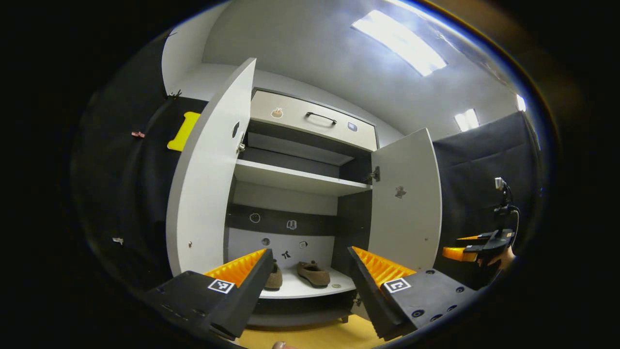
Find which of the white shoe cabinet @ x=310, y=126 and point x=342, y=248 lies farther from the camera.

point x=342, y=248

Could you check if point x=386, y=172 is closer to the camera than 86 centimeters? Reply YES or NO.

YES

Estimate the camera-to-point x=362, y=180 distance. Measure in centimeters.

57.8 centimeters

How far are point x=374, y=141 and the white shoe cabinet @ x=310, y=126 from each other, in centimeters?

27.4 centimeters

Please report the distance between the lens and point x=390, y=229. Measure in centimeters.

36.1 centimeters

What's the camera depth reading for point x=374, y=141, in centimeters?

57.6 centimeters

